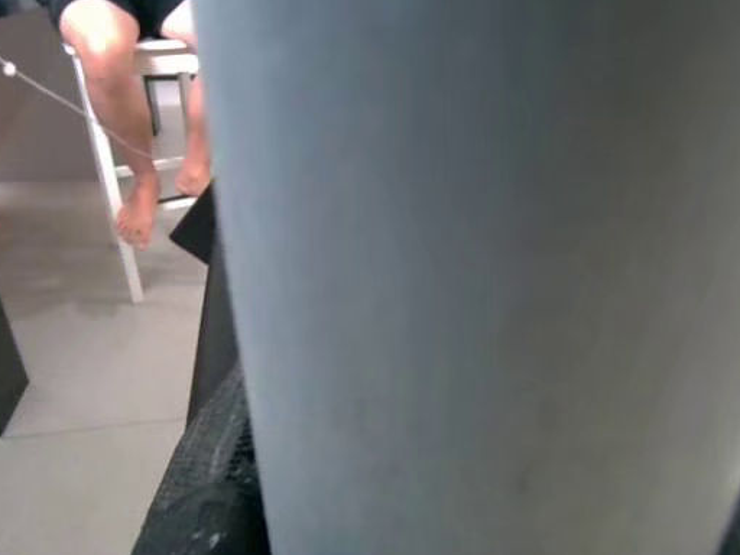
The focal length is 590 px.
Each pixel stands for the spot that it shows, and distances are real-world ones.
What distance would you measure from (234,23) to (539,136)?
2.7 centimetres

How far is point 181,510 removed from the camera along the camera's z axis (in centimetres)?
6.3

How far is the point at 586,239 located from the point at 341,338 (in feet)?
0.076

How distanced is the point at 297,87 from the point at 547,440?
38 millimetres

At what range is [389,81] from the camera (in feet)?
0.142

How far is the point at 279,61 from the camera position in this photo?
4.6 centimetres

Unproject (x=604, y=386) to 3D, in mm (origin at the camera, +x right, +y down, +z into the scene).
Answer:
(21, 10, 52)

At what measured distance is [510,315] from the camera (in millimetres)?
49

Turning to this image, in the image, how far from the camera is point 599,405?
0.052 metres

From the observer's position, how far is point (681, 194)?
0.146ft

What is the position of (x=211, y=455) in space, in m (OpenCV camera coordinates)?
(-0.018, 0.020, 0.067)

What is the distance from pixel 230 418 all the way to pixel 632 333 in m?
0.046

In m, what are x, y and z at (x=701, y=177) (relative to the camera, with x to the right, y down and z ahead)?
(0.026, -0.008, 0.044)

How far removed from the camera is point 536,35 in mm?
40

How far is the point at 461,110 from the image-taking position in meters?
0.043

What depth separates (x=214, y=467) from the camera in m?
0.066
